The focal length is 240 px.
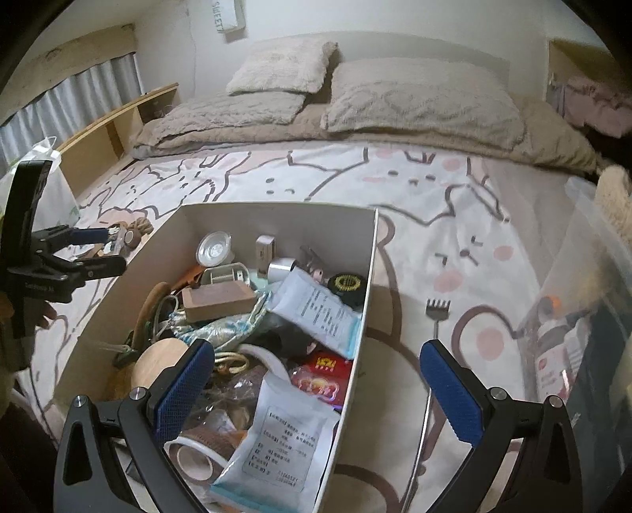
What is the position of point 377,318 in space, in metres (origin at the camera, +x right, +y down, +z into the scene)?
(0.068, 0.053, 0.270)

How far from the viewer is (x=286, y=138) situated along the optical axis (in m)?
0.693

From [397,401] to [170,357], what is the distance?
0.682 ft

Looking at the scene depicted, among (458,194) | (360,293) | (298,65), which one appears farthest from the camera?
(298,65)

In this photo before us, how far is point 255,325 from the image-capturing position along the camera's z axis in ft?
0.650

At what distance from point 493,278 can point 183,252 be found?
0.438 meters

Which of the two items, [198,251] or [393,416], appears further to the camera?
[198,251]

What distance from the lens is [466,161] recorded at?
0.489 m

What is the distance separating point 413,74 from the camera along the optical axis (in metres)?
0.561

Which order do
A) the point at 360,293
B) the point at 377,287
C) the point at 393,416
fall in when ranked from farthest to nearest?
1. the point at 377,287
2. the point at 360,293
3. the point at 393,416

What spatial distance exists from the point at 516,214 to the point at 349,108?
1.781ft

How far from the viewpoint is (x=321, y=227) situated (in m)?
0.261

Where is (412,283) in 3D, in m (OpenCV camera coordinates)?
(0.120, 0.014, 0.296)

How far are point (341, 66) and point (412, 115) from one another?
1.372 feet

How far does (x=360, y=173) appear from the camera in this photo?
0.493m

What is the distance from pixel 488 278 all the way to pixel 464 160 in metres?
0.383

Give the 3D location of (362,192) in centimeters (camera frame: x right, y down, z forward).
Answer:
(8.4, -15.1, 44.5)

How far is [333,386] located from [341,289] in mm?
112

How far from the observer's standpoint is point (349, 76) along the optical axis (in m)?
0.652

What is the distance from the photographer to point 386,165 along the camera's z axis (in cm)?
50.5

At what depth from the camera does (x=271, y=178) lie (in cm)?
51.5

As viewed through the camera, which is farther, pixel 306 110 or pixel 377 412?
pixel 306 110
